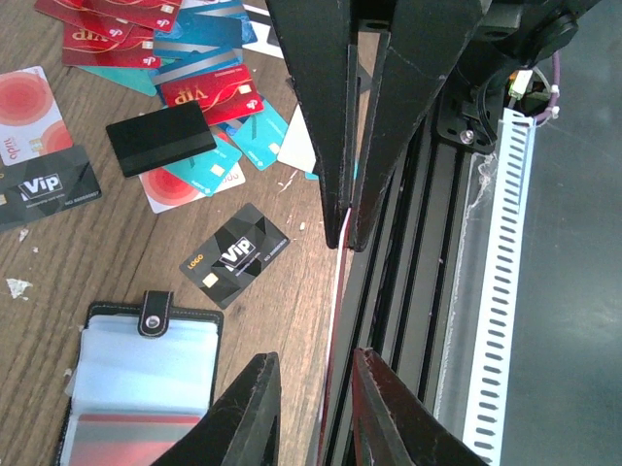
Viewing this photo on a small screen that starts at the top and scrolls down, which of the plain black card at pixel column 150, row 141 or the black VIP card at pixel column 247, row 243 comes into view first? The plain black card.
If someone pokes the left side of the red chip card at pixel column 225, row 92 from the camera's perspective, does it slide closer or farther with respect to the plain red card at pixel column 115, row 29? Farther.
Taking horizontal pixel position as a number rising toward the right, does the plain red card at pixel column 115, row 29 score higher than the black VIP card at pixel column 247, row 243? No.
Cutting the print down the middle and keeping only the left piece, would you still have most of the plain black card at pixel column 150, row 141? Yes.
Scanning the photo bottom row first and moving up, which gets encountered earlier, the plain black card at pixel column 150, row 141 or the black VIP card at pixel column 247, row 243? The black VIP card.
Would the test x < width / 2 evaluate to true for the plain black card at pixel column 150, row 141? Yes.
